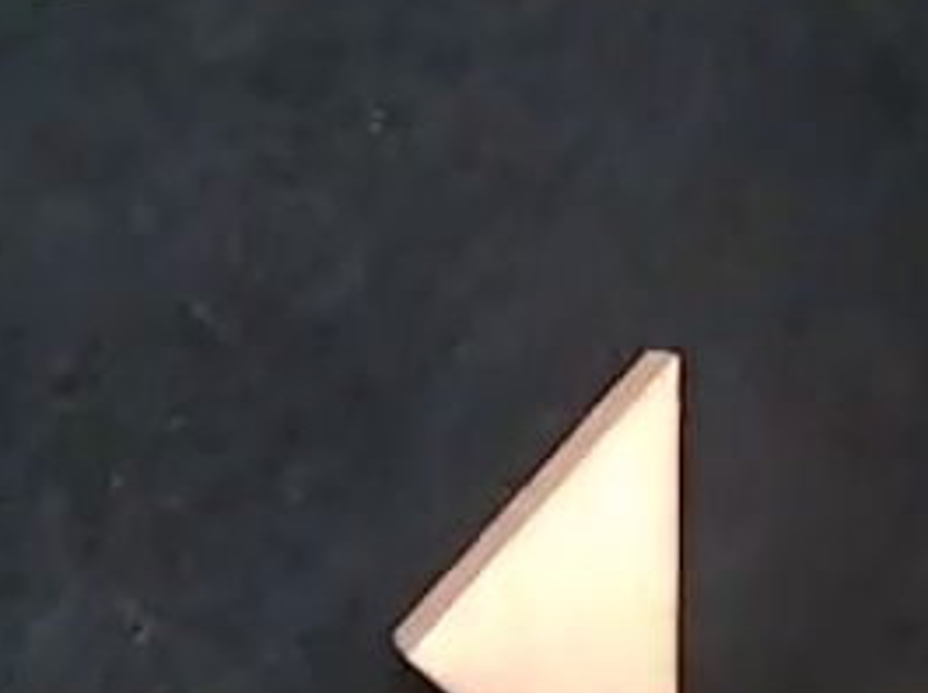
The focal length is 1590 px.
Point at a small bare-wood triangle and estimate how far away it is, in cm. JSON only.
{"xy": [569, 624], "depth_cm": 14.6}
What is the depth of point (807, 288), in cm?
14.7
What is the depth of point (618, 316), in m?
0.14
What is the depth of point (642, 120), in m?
0.14
